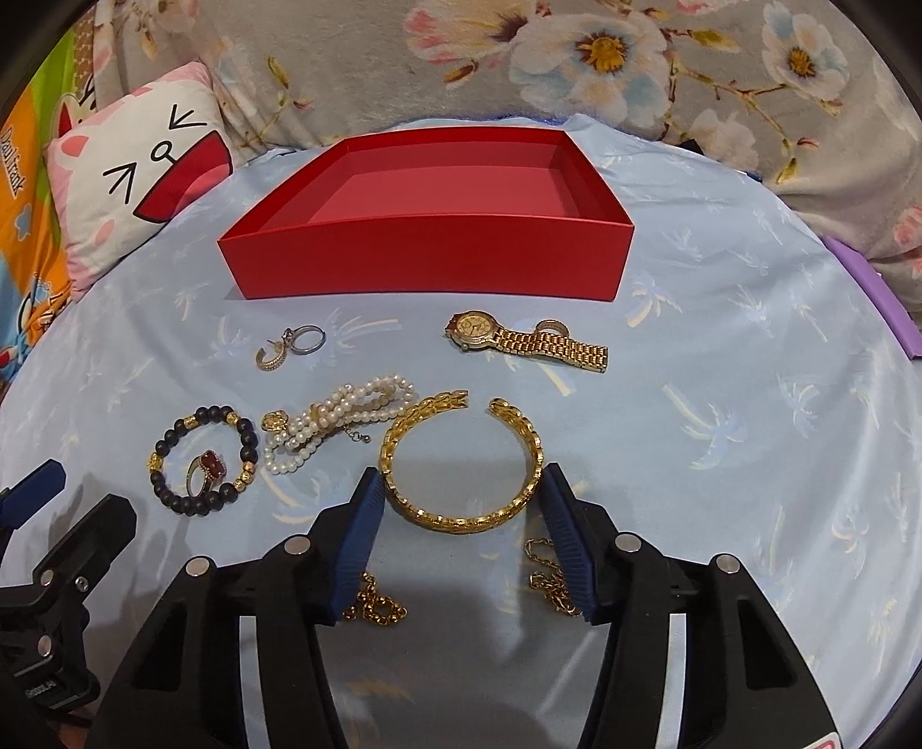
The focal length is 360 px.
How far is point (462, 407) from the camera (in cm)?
14.8
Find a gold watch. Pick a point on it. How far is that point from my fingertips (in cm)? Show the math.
Where the fingertips would meet: at (466, 485), depth: about 12.9 cm
Gold watch: at (531, 340), depth: about 16.5 cm
Ahead = object depth - fingertip depth = 16.5 - 12.9 = 3.6 cm
Right of the fingertips: about 3.1 cm
Down from the fingertips: about -5.8 cm
Distance = sqrt(ahead^2 + right^2 + down^2) = sqrt(3.6^2 + 3.1^2 + (-5.8)^2) = 7.5 cm
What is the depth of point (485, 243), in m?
0.17
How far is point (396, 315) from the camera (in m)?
0.19
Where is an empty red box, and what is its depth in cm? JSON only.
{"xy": [427, 260], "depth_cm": 18.0}
